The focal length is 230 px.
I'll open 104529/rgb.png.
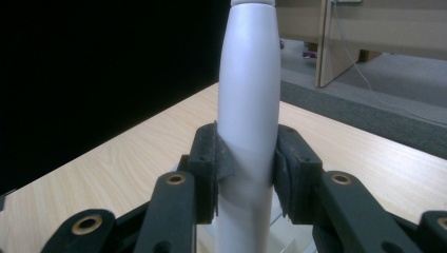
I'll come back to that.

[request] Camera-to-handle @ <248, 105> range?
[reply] Approximately 8.7 cm
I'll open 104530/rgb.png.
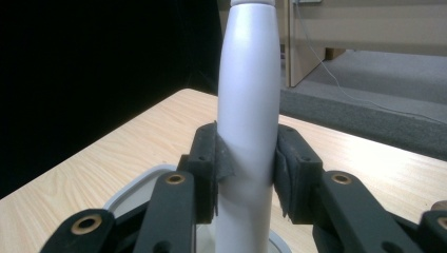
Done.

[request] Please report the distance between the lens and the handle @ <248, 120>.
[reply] Approximately 8.8 cm
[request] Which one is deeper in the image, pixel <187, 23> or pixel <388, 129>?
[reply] Pixel <388, 129>
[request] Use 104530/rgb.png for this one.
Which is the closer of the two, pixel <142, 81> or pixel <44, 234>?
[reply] Pixel <44, 234>
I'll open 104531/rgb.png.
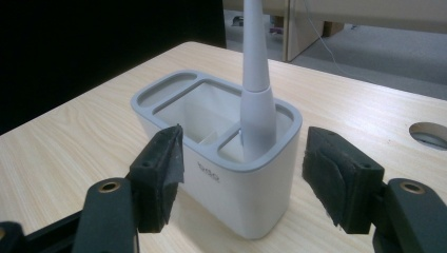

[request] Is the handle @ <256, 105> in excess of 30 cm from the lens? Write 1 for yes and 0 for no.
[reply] 0
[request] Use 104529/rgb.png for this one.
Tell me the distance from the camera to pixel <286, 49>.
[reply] Approximately 230.8 cm
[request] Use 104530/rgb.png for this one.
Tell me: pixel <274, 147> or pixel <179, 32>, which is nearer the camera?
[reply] Pixel <274, 147>
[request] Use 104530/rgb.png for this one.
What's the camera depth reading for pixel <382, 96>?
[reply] Approximately 138.8 cm
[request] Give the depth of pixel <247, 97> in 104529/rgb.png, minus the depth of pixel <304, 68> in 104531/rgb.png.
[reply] -33.5 cm
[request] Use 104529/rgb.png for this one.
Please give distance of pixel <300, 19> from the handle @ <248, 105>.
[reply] Approximately 167.3 cm
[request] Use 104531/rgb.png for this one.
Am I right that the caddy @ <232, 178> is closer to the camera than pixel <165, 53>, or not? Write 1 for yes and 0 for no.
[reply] 1
